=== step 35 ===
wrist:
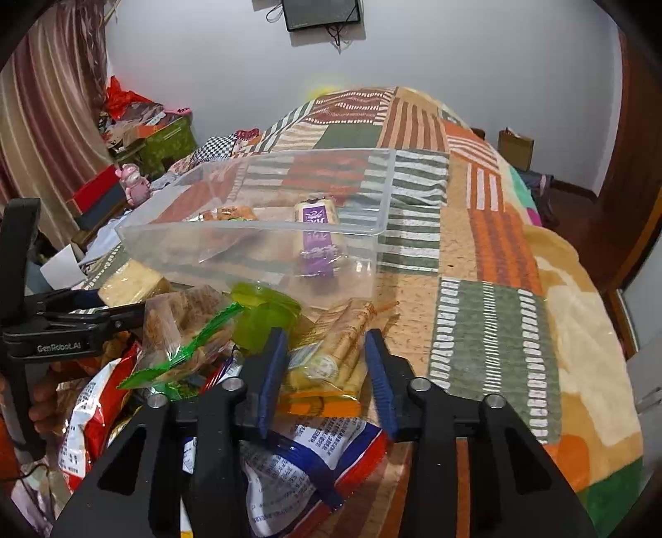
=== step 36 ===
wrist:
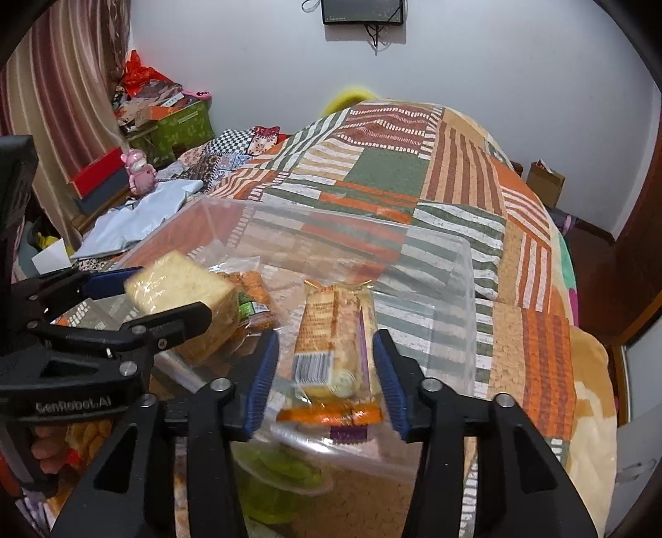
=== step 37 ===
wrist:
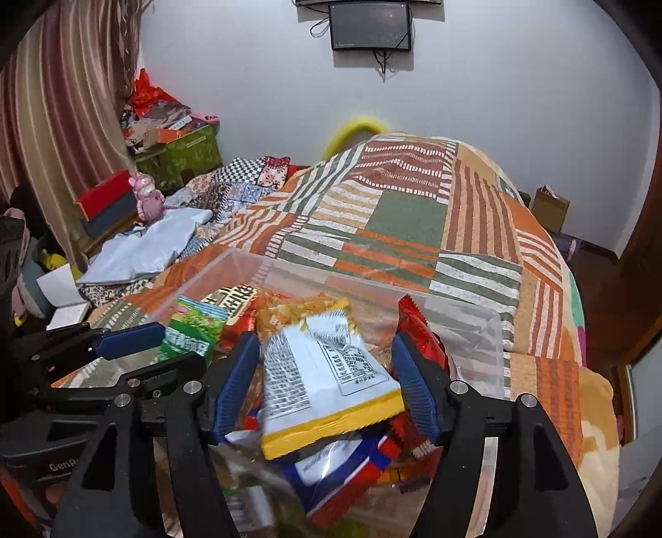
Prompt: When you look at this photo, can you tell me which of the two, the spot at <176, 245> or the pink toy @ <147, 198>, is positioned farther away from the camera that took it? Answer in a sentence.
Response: I think the pink toy @ <147, 198>.

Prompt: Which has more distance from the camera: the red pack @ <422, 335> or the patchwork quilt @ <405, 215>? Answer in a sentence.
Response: The patchwork quilt lies farther out.

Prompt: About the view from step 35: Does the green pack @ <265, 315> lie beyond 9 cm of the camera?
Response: Yes.

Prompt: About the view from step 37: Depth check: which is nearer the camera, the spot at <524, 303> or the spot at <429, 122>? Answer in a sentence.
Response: The spot at <524, 303> is closer to the camera.

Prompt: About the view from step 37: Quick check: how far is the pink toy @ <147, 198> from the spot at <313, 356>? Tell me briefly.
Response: Around 103.5 cm.

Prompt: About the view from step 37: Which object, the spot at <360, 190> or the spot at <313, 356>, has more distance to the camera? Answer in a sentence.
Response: The spot at <360, 190> sits farther back.

